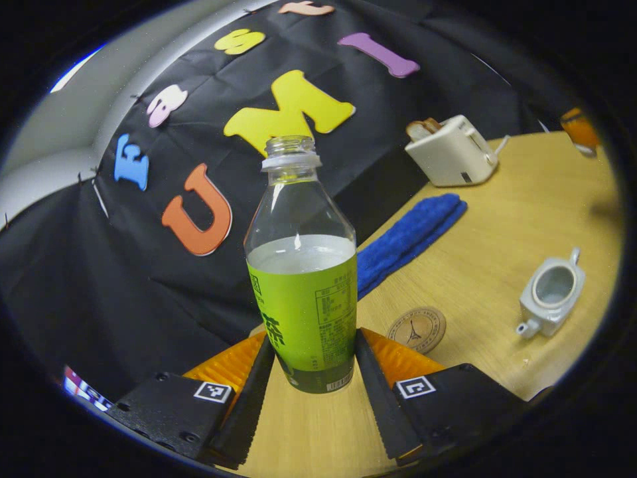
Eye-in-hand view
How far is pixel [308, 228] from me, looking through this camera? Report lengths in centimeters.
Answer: 9.6 cm
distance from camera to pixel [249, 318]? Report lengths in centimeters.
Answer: 68.9 cm
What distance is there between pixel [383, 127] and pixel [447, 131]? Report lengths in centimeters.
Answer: 25.6 cm
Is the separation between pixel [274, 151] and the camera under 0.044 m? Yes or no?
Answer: no
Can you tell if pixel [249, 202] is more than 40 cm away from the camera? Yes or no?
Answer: yes
